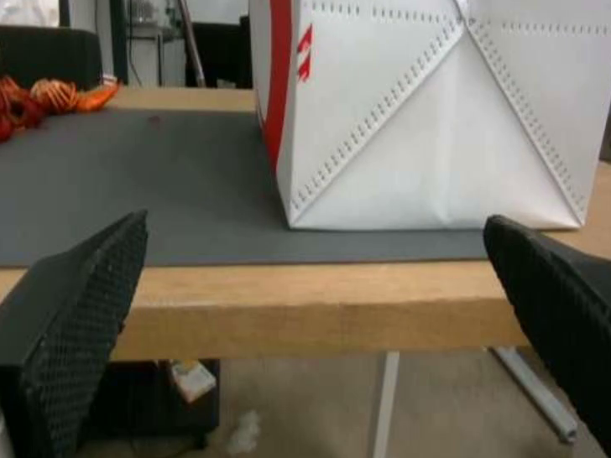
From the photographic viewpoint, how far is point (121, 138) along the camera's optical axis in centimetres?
41.0

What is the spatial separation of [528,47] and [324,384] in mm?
1298

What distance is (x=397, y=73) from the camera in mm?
230

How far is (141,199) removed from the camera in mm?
273

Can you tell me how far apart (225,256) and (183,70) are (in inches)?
101.09

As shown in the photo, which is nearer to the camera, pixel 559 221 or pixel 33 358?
pixel 33 358

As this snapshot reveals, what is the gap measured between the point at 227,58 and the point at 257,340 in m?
2.744

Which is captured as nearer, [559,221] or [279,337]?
[279,337]

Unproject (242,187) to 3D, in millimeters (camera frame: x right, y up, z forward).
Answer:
(-47, 23, 304)

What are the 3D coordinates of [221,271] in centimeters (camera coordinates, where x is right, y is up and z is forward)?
(-4.3, -1.6, 20.3)

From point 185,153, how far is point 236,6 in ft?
8.630

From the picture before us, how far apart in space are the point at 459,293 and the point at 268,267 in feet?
0.302

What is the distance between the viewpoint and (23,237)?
0.218 meters

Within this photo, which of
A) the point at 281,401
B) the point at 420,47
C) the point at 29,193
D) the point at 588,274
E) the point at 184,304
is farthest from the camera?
the point at 281,401

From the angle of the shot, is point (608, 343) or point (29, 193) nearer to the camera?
point (608, 343)

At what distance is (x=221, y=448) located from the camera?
1.157 metres

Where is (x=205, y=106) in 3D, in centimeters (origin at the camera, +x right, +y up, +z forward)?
(-15.0, 13.7, 59.5)

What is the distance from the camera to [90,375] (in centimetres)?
8.5

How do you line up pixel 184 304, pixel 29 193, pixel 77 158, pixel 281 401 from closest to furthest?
1. pixel 184 304
2. pixel 29 193
3. pixel 77 158
4. pixel 281 401

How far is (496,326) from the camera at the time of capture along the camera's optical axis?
198 mm

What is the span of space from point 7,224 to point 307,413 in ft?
3.911

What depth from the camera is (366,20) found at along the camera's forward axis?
0.219 meters

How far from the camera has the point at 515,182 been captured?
0.849 ft
